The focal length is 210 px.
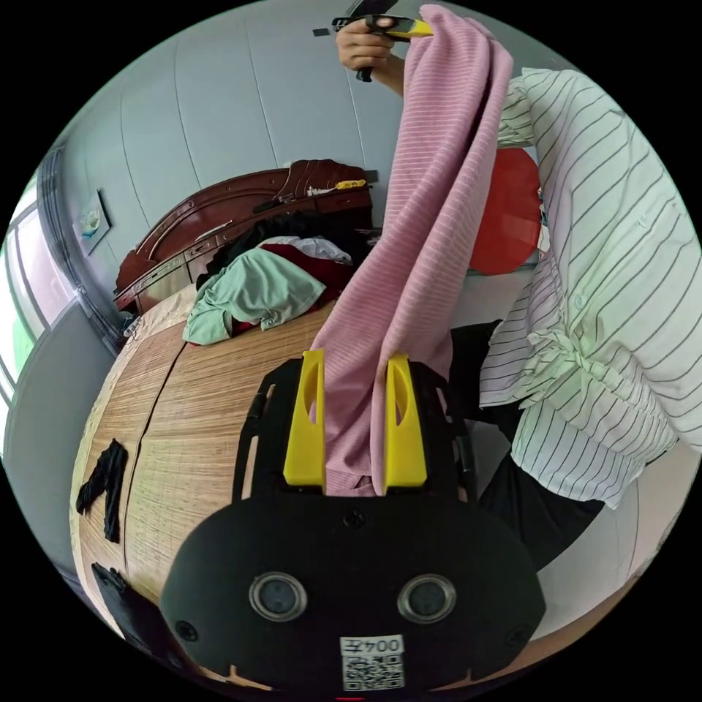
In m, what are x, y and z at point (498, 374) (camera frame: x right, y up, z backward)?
(0.269, -0.031, -0.328)

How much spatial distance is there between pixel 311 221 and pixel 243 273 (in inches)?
16.73

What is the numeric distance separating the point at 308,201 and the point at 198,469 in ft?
4.832

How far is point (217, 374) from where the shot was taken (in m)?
0.613

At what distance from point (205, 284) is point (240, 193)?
89.8 centimetres

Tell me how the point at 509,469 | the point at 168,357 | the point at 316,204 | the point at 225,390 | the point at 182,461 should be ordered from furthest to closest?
the point at 316,204, the point at 168,357, the point at 225,390, the point at 182,461, the point at 509,469

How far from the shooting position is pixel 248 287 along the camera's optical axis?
65.2 cm

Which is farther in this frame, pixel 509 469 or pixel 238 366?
pixel 238 366

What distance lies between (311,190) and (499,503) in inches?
67.49

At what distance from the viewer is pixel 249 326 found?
74.3 cm

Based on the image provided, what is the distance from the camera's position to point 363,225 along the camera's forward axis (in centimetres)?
128.6

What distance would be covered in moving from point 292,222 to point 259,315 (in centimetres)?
49.4

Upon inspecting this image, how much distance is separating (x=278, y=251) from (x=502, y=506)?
1016 millimetres

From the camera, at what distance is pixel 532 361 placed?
0.230 meters

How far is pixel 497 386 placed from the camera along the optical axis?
32.3 cm

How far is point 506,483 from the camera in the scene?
0.286 m

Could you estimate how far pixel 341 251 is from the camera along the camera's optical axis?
87.4cm

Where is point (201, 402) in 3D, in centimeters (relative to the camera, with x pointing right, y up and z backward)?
(-48.3, -14.1, -54.0)

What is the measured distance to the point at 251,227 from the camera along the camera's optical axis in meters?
0.869

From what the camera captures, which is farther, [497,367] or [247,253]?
[247,253]

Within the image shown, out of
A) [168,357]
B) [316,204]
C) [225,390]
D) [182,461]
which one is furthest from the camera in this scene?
[316,204]

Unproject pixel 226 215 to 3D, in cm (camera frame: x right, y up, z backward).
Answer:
(-91.8, 102.7, -110.0)

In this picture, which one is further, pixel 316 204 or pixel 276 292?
pixel 316 204
